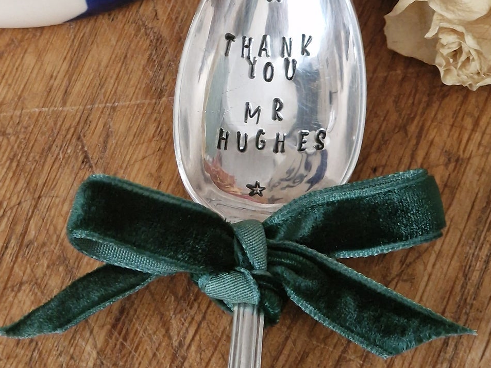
Question: Depth reading at the green velvet ribbon? Tell me briefly.
Answer: About 0.229 metres from the camera.

Question: How much distance separates the camera from the spoon bowl seen at (269, 80)? Tell me briefly.
Answer: Its depth is about 0.250 metres.

Question: Tell me the distance between the camera and the ribbon tail seen at (359, 306). Tell me briefly.
Answer: I'd say 0.229 metres.

Question: Looking at this photo, what's the depth of the surface at (95, 206)? Tell me briefly.
Answer: The camera is 0.227 metres from the surface at (95, 206).

Question: What's the distance from my viewpoint to the surface at (412, 48)? Tell me briefly.
Answer: The surface at (412, 48) sits about 0.260 metres away.

Question: What's the spatial distance between the ribbon tail seen at (359, 306) and the green velvet ribbon seen at (255, 256)? Tell me briefly.
Answer: 0.018 metres or so.

